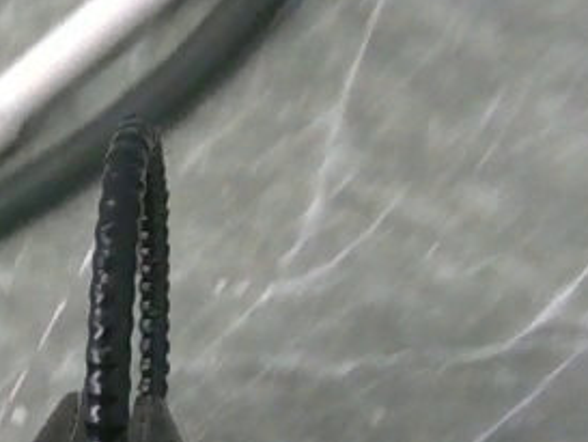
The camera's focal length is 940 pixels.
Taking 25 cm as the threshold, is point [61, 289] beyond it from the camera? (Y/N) Y
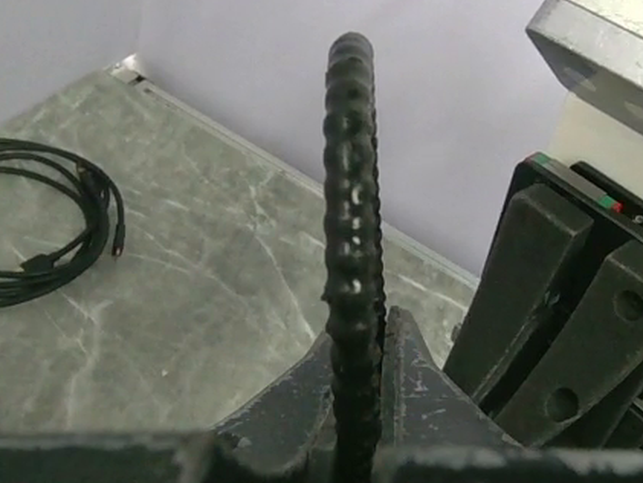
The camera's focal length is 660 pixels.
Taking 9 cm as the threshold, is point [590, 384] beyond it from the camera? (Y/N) Y
